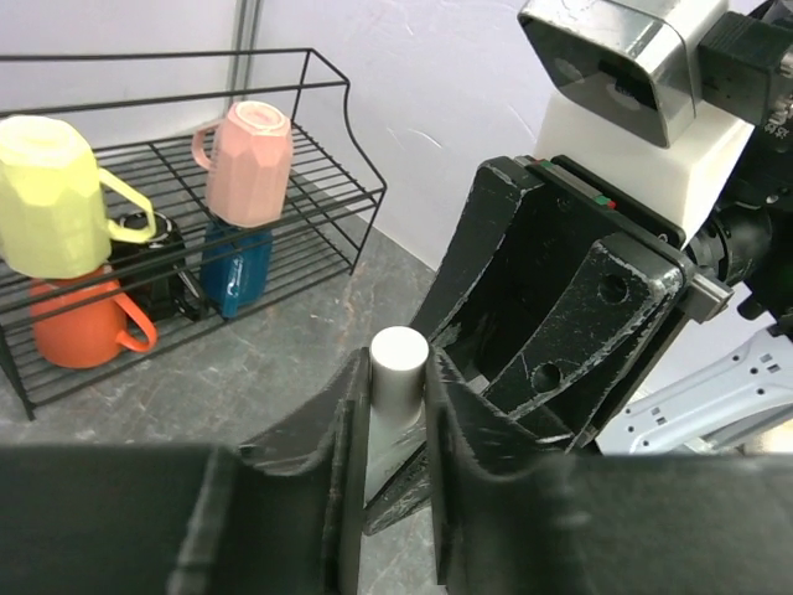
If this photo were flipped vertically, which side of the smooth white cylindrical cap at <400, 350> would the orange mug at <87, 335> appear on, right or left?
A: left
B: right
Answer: A
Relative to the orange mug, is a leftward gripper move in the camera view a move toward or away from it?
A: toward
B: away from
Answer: A
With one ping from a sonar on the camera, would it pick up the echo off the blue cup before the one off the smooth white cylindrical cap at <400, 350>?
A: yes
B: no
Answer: B
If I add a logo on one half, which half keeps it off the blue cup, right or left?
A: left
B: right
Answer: B
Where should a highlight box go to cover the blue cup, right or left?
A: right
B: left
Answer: B
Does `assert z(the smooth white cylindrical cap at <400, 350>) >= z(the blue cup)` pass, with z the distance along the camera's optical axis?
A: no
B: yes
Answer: A
